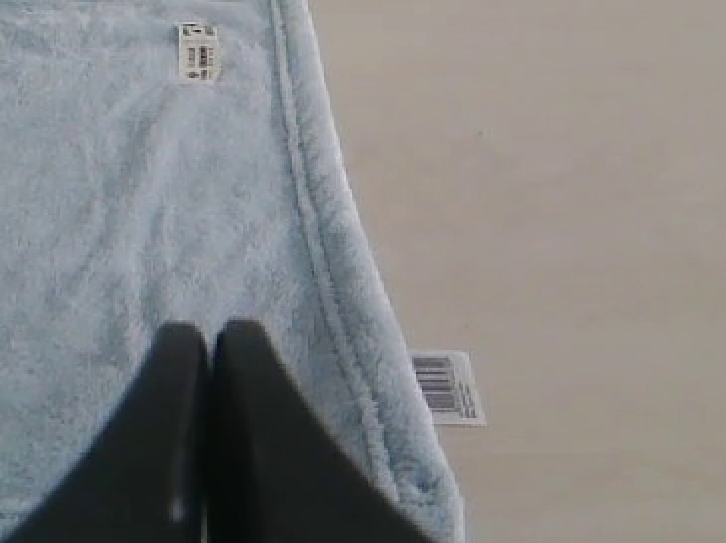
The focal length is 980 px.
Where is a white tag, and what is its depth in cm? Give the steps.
Pixel: (446, 376)
Edges: (423, 395), (473, 381)
Span in pixels = √((473 - 423)² + (395 - 381)²) = 52 px
Physical span ≈ 1.8 cm
Distance = focal length × physical span / span in pixels = 980 × 1.8 / 52 = 33.9 cm
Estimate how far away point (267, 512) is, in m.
0.08
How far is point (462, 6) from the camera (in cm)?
54.3
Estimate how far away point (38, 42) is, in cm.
49.5
